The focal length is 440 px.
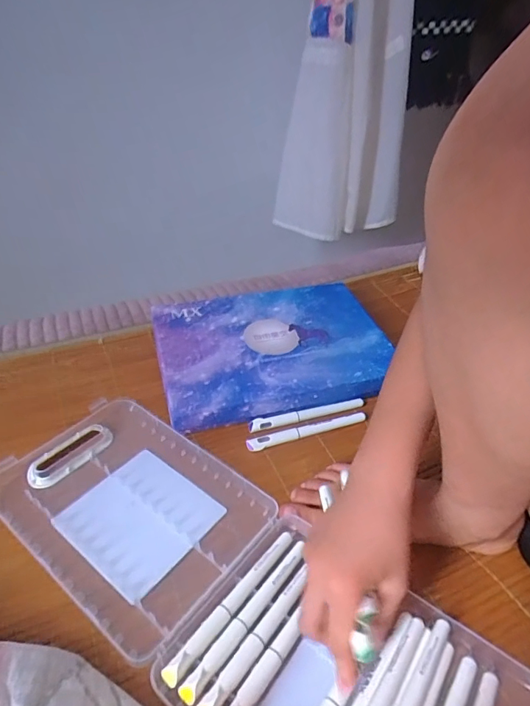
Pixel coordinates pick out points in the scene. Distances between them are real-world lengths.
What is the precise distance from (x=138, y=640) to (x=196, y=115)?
62.3 centimetres

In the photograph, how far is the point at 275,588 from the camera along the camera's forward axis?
326 mm

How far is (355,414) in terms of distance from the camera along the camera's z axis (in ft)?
1.563

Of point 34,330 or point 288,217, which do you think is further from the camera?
point 288,217

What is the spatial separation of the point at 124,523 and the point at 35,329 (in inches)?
12.37

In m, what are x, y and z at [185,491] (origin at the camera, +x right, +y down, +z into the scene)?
(-0.073, 0.126, 0.401)

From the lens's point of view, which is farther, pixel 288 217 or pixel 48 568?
pixel 288 217

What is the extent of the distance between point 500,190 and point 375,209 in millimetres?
966

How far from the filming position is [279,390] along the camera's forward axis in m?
0.466

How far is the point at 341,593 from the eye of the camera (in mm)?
256

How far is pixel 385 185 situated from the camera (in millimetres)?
991

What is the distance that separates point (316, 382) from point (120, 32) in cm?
34.7

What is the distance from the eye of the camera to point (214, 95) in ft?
1.970

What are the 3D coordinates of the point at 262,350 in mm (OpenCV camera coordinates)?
(-3, -3, 508)

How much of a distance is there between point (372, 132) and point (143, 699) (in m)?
0.954

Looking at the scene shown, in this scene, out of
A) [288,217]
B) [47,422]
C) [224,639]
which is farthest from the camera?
[288,217]

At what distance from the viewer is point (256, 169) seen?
890 millimetres

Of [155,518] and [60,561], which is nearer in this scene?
[60,561]

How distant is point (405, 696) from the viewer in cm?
26.6

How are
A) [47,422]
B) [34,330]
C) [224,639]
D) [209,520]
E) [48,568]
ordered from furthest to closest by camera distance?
[34,330]
[47,422]
[209,520]
[48,568]
[224,639]

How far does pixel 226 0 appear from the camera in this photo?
423 millimetres

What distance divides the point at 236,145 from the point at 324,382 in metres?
0.515

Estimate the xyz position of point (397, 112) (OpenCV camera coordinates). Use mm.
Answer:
(271, -490, 899)
